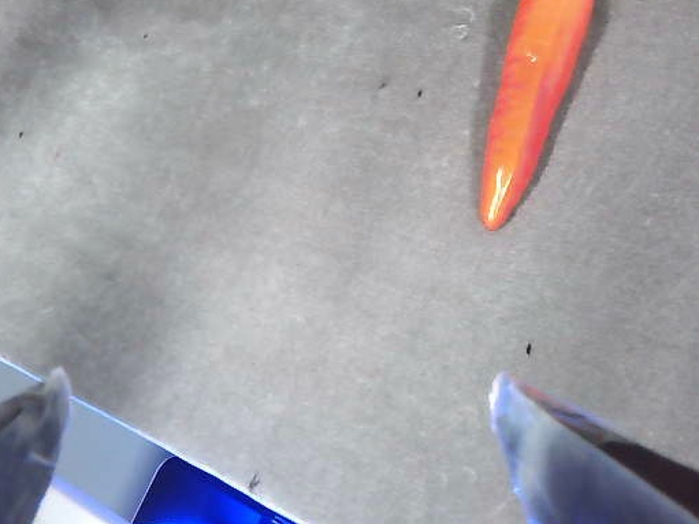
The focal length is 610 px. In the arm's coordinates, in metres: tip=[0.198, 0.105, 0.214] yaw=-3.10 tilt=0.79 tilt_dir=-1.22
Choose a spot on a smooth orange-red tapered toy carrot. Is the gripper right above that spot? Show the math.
Smooth orange-red tapered toy carrot: pixel (556, 4)
Spot straight below the gripper: (397, 464)
Error right in the image ≈ 0.100 m
Error up in the image ≈ 0.225 m
Image right, in the arm's axes = (cos(yaw), sin(yaw)) = (cos(-3.10), sin(-3.10)) = (-0.999, -0.042)
Image up, in the arm's axes = (-sin(yaw), cos(yaw)) = (0.042, -0.999)
Move = error right * image right + error up * image up = 0.100 * (-0.999, -0.042) + 0.225 * (0.042, -0.999) = (-0.090, -0.229) m
New position = tip + move = (0.198, 0.105) + (-0.090, -0.229) = (0.108, -0.124) m
Length of the move = sqrt((-0.090)^2 + (-0.229)^2) = 0.246 m
Lined up (within 0.02 m)? 0.246 >= 0.02, so no
